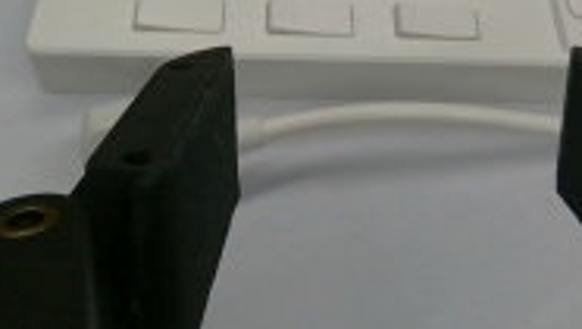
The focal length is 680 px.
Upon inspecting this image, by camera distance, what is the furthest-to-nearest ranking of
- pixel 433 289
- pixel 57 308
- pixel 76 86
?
pixel 76 86, pixel 433 289, pixel 57 308

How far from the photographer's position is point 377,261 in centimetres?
22.0

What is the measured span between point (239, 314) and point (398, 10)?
0.371 ft

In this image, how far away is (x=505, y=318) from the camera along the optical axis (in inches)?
8.37

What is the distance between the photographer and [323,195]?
23.0cm

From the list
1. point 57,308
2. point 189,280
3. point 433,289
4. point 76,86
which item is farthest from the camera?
point 76,86

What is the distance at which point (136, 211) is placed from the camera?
0.076m

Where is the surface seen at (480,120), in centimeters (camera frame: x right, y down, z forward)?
(6.3, -1.5, 22.1)

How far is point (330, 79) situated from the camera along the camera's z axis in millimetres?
234

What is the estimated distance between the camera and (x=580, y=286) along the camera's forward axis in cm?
21.7

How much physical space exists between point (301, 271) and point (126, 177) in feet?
0.484

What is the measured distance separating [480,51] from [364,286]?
0.087m

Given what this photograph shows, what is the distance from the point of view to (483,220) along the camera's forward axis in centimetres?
22.6

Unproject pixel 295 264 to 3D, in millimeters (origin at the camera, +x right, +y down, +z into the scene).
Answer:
(2, 31, 220)

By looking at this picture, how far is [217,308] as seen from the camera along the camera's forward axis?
0.215m

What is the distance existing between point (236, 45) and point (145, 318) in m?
0.157

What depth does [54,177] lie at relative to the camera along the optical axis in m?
0.233

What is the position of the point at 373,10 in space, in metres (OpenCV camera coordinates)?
(0.029, -0.054, 0.233)

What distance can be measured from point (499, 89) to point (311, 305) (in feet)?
0.326

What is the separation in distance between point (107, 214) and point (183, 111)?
1.8cm

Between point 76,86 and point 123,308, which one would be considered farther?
point 76,86

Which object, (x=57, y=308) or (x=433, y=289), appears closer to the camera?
(x=57, y=308)

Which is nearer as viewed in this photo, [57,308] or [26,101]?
[57,308]
